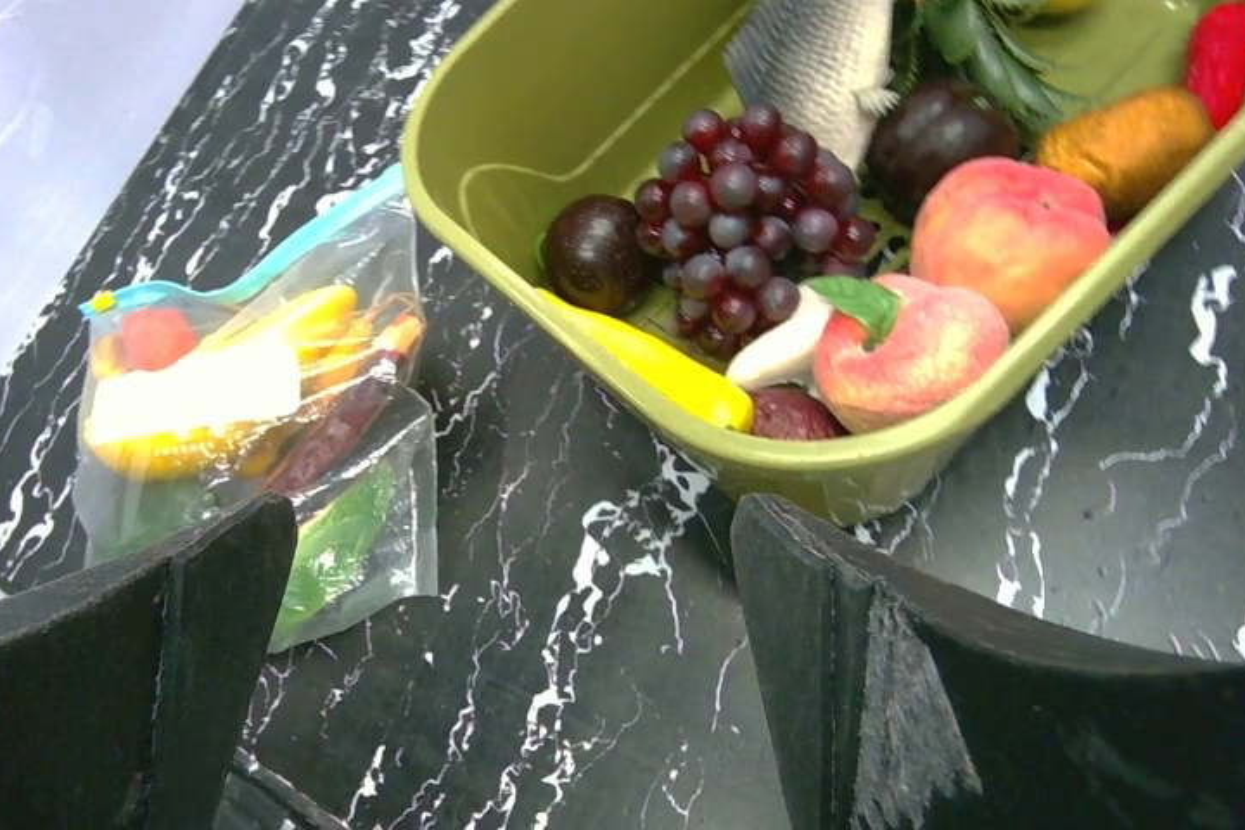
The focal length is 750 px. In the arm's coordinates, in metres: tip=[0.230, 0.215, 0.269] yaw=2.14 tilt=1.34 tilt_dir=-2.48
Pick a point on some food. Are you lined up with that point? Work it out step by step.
Food: pixel (1130, 142)
Spot straight below the gripper: (719, 667)
Error right in the picture ~ 0.205 m
Error up in the picture ~ 0.188 m
Picture right, in the arm's axes = (cos(yaw), sin(yaw)) = (cos(2.14), sin(2.14)) = (-0.539, 0.842)
Picture up, in the arm's axes = (-sin(yaw), cos(yaw)) = (-0.842, -0.539)
Move = error right * picture right + error up * picture up = 0.205 * (-0.539, 0.842) + 0.188 * (-0.842, -0.539) = (-0.269, 0.071) m
New position = tip + move = (0.230, 0.215) + (-0.269, 0.071) = (-0.039, 0.286) m
Length of the move = sqrt((-0.269)**2 + 0.071**2) = 0.278 m
Lined up (within 0.02 m)? 0.278 >= 0.02, so no
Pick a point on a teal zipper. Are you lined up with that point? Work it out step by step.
Teal zipper: pixel (140, 294)
Spot straight below the gripper: (719, 667)
Error right in the picture ~ -0.322 m
Error up in the picture ~ 0.230 m
Picture right, in the arm's axes = (cos(yaw), sin(yaw)) = (cos(2.14), sin(2.14)) = (-0.539, 0.842)
Picture up, in the arm's axes = (-sin(yaw), cos(yaw)) = (-0.842, -0.539)
Move = error right * picture right + error up * picture up = -0.322 * (-0.539, 0.842) + 0.230 * (-0.842, -0.539) = (-0.020, -0.395) m
New position = tip + move = (0.230, 0.215) + (-0.020, -0.395) = (0.210, -0.180) m
Length of the move = sqrt((-0.020)**2 + (-0.395)**2) = 0.396 m
Lined up (within 0.02 m)? 0.396 >= 0.02, so no
